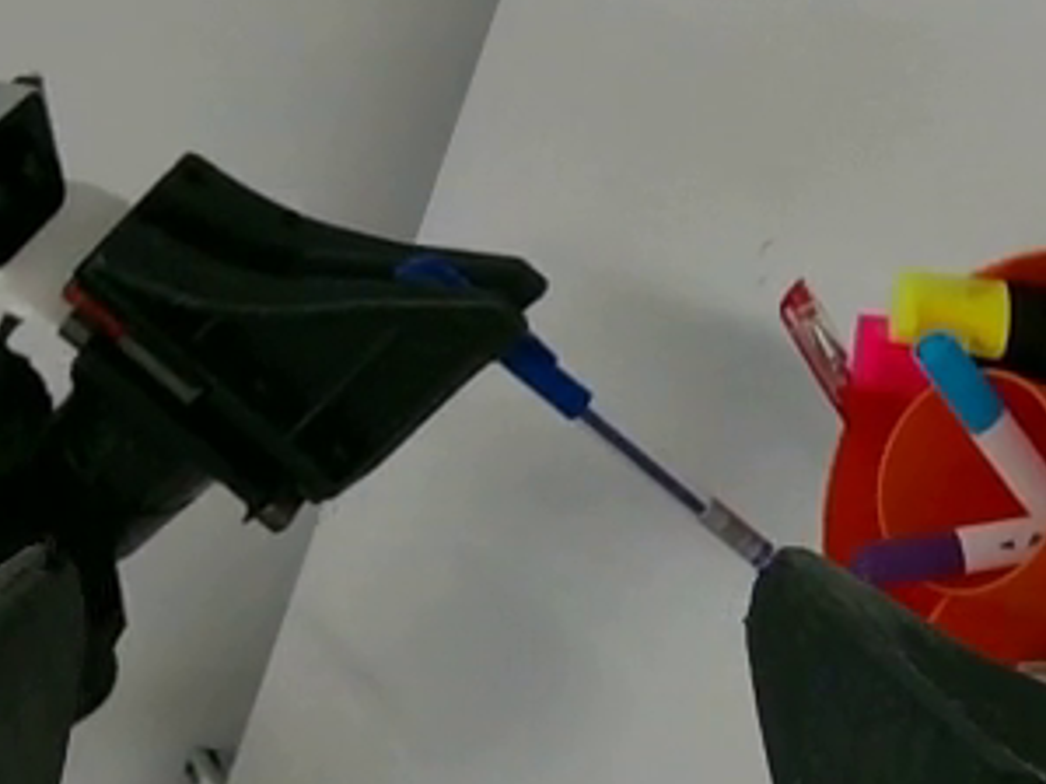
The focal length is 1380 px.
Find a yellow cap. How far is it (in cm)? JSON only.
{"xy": [963, 306], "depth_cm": 40.7}
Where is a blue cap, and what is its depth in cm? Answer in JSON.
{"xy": [970, 400], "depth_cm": 37.8}
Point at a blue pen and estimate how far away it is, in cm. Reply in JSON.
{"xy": [529, 358], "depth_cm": 38.3}
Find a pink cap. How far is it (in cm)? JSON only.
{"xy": [886, 372], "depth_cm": 42.8}
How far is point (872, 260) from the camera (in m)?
0.587
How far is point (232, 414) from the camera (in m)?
0.397
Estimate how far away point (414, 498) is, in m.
0.870
